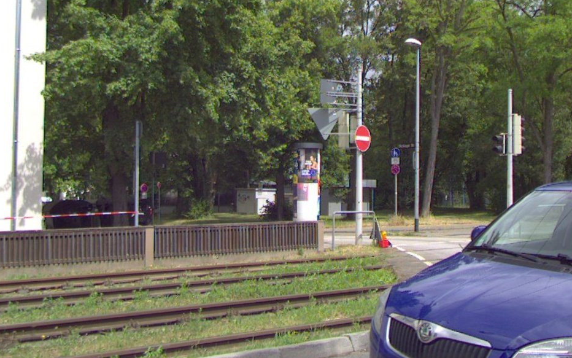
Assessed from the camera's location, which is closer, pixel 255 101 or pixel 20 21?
pixel 20 21

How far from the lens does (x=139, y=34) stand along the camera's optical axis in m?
13.9

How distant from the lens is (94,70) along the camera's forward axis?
14449 millimetres

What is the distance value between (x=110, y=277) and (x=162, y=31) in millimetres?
5761

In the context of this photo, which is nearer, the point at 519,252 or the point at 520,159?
the point at 519,252

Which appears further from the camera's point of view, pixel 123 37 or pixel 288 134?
pixel 288 134

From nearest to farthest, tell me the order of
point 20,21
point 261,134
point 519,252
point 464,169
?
1. point 519,252
2. point 20,21
3. point 261,134
4. point 464,169

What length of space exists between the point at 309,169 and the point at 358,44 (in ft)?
30.7

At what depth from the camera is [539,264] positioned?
360 cm

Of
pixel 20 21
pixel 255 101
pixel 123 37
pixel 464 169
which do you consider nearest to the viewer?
pixel 123 37

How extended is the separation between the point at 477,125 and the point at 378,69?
34.3 ft

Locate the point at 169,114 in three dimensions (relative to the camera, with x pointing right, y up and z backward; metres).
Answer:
(-2.95, 1.57, -15.06)

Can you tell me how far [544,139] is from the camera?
108 ft

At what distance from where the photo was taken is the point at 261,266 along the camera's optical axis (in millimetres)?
10861

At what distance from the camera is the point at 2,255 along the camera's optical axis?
9.66 meters

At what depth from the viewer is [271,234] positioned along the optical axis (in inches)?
499

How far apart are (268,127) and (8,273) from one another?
22.1 metres

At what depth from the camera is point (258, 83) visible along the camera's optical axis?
16584 mm

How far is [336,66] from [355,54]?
943cm

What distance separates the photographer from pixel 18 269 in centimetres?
974

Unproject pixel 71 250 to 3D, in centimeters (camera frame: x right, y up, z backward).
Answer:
(-375, -120, -1034)

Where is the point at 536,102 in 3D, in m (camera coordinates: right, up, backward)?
(15.22, 4.54, -37.83)

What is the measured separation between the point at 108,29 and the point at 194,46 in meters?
2.25
